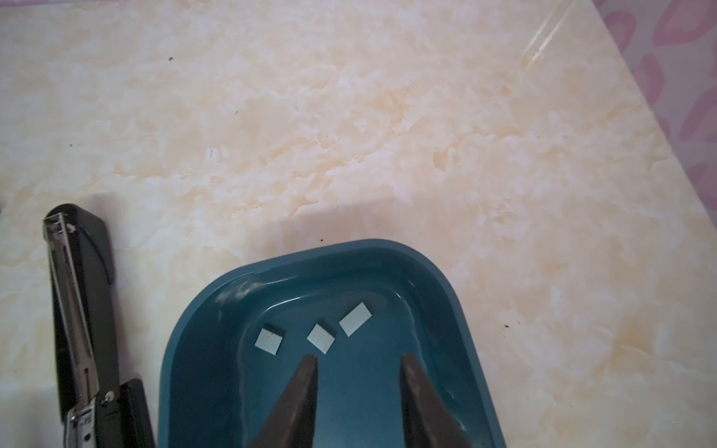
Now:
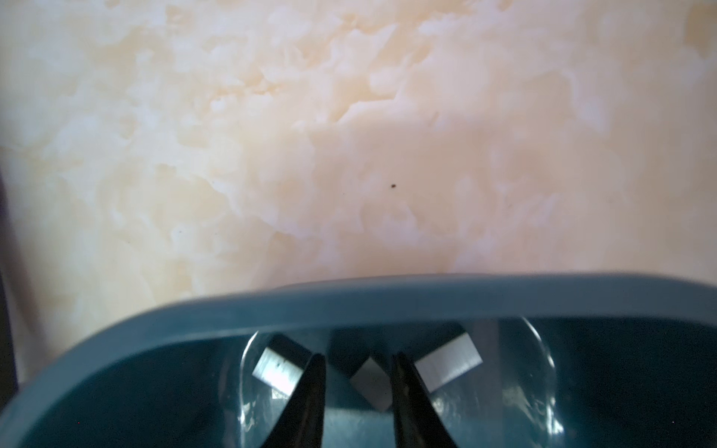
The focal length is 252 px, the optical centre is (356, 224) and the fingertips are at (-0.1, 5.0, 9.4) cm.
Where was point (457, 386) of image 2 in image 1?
[363, 331]
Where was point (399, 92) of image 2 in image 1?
[320, 199]
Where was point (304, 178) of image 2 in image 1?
[278, 242]
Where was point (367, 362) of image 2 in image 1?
[316, 326]
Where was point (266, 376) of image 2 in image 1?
[262, 345]
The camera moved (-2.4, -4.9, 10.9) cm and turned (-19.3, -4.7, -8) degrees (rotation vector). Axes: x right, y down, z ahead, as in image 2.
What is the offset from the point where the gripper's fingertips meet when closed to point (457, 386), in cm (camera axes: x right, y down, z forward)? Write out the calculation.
Match in image 1: (363, 331)
Lens distortion: small
Without the rotation = (363, 331) rotated by (19.3, 4.7, 8) degrees = (374, 242)
Parallax in y = 242 − 386 = -144 px
Pixels from centre = 242 − 224 = 18 px
Depth = (focal length × move down − pixels from centre × move ahead) / parallax = (252 × (-4.9) − 18 × 10.9) / (-144) = (-1234.8 − 196.2) / (-144) = -1431 / (-144) = 9.9 cm
Right of the camera ≈ 4.0 cm
Down from the camera ≈ 6.0 cm
Offset = (right, down, depth) − fingertips = (4.0, 6.0, 9.9) − (-0.1, 5.0, 9.4) = (4.1, 1.0, 0.5) cm
Is that point where the fingertips would close? maybe
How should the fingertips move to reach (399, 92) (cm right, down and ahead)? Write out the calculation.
Match in image 1: (320, 199)
Lens distortion: small
Without the rotation = (320, 199) rotated by (19.3, 4.7, 8) degrees = (349, 104)
Parallax in x = 349 − 399 = -50 px
Pixels from centre = 349 − 356 = -7 px
Depth = (focal length × move right − pixels from centre × move ahead) / parallax = (252 × (-2.4) − (-7) × 10.9) / (-50) = (-604.8 − (-76.3)) / (-50) = -528.5 / (-50) = 10.6 cm
Right of the camera ≈ 1.8 cm
Down from the camera ≈ -5.2 cm
Offset = (right, down, depth) − fingertips = (1.8, -5.2, 10.6) − (-0.1, 5.0, 9.4) = (1.9, -10.2, 1.2) cm
Is that point where the fingertips would close? no
